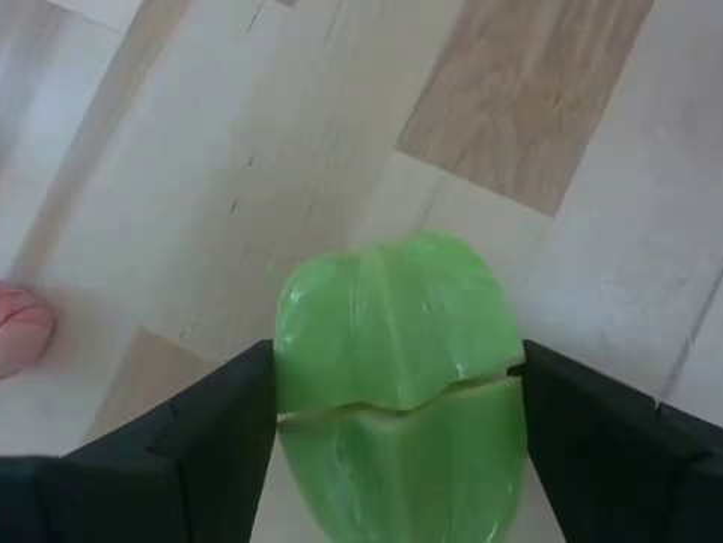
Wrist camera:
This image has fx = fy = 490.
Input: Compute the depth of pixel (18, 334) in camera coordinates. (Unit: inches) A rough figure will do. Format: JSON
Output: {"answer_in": 5}
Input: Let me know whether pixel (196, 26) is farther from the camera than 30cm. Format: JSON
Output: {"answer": false}
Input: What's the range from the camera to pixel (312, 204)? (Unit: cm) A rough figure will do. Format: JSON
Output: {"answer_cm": 13}
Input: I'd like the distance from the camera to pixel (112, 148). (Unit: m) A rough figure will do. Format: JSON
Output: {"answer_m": 0.14}
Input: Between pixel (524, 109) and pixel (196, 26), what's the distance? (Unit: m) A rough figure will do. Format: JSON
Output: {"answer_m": 0.10}
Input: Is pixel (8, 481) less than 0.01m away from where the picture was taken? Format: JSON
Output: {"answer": false}
